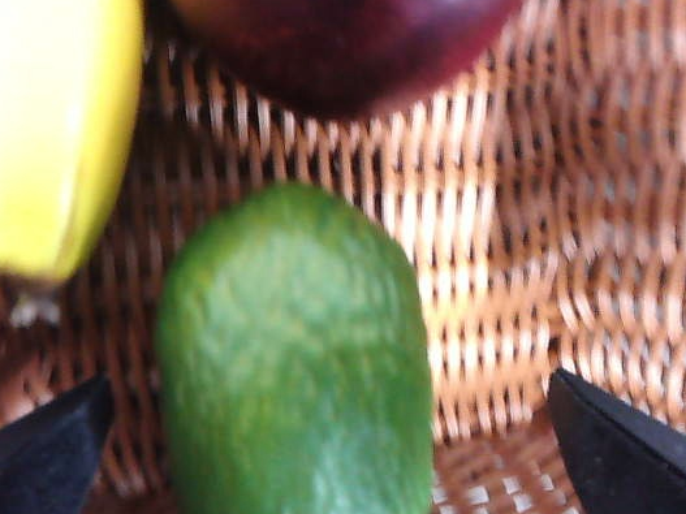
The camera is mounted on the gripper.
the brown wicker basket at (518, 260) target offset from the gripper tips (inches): right 1.9, up 0.4, forward 1.7
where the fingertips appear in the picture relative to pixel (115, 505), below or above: above
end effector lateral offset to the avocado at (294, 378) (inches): left 0.3
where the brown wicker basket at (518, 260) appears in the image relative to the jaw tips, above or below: above
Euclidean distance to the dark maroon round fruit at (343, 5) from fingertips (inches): 2.9
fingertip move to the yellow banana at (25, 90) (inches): left 2.0, up 2.4, back 0.1
